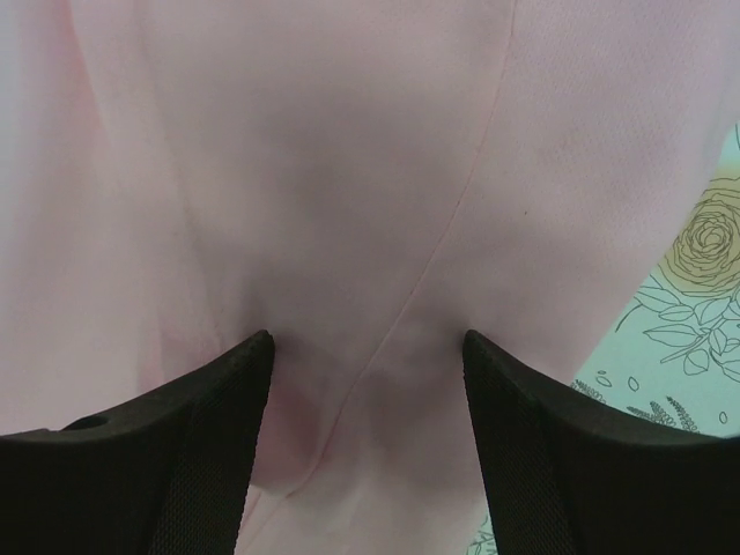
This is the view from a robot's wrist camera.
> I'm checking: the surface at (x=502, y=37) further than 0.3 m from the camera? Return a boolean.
False
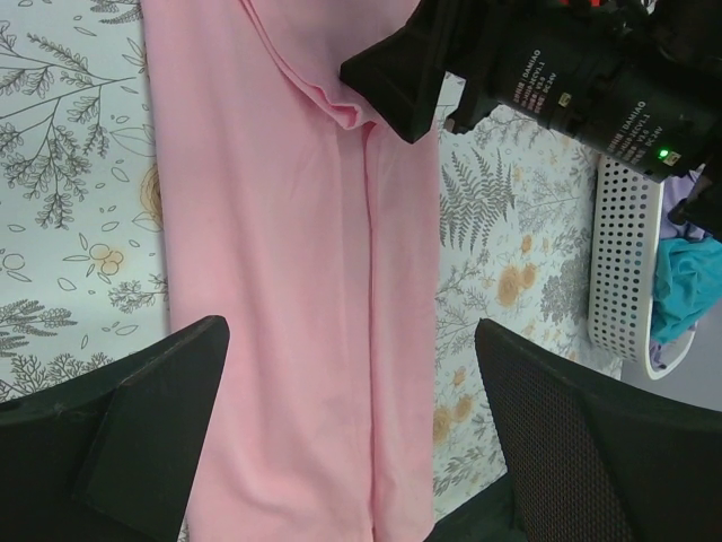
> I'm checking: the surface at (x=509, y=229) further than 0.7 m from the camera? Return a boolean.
False
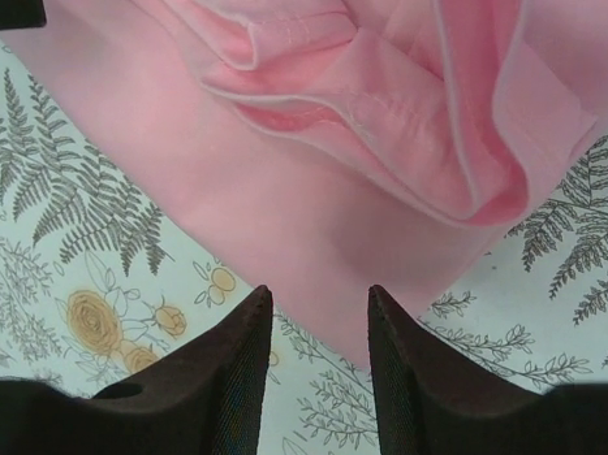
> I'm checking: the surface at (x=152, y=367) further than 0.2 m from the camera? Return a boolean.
False
